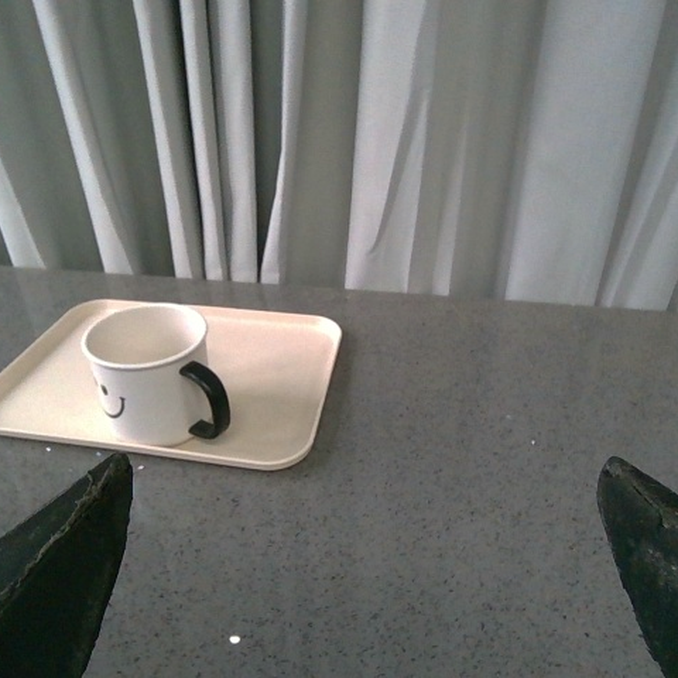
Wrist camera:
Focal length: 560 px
- If the two vertical halves of the frame changed places, would the handle be found to the left of the centre line?
- No.
- Would lifting the mug straight up in the picture leave it on the right side of the image?
- No.
